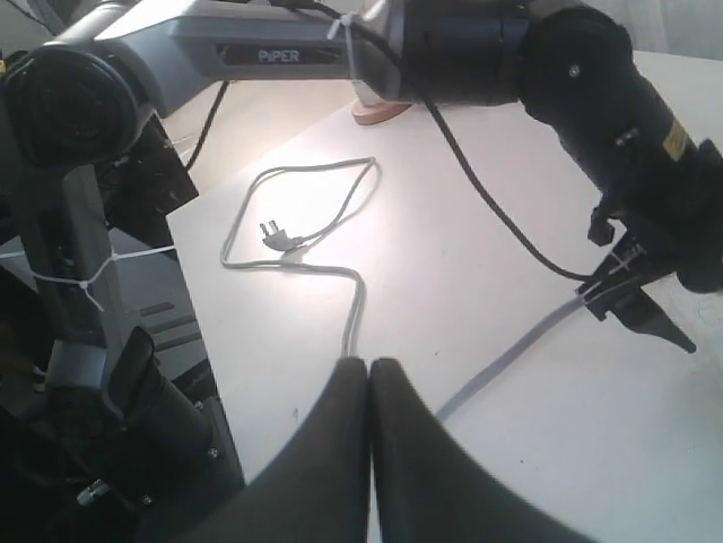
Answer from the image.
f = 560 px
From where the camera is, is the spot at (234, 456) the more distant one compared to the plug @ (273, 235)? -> no
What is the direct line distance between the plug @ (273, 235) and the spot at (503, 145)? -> about 339 mm
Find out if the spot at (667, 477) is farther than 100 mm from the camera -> yes
